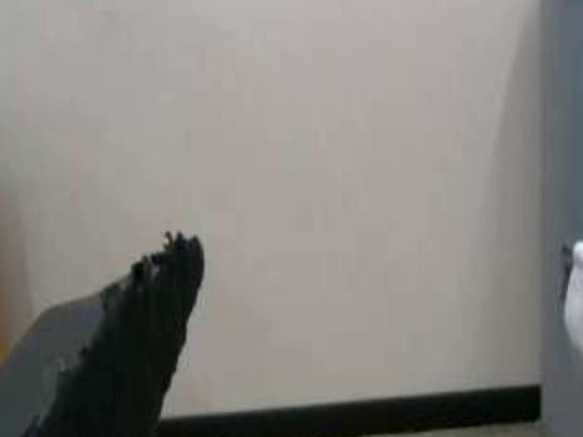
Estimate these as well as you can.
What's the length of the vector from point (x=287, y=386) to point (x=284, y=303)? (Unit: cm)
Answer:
That's roughly 10.7 centimeters.
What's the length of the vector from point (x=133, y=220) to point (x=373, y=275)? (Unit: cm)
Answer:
That's roughly 38.7 centimeters.
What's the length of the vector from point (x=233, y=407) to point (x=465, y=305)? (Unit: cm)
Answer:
That's roughly 41.0 centimeters.
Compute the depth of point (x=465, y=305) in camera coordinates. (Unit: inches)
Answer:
That's 39.0 inches.
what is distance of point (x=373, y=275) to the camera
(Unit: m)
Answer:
Point (x=373, y=275) sits about 1.000 meters away.
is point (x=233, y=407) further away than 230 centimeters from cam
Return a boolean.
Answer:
False
